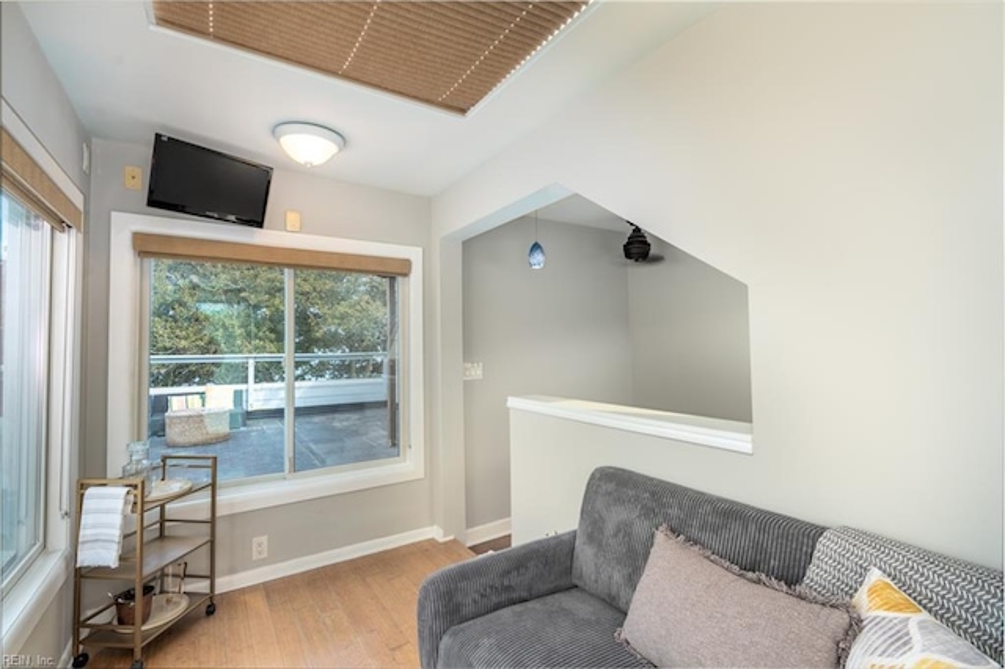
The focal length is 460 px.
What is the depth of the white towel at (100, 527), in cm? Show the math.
Opposite edges: (108, 486), (97, 567)
True size ≈ 34.1 cm
Size in pixels = √((108 - 97)² + (567 - 486)²) = 82 px
Depth = focal length × true size / size in pixels = 460 × 34.1 / 82 = 191.3 cm
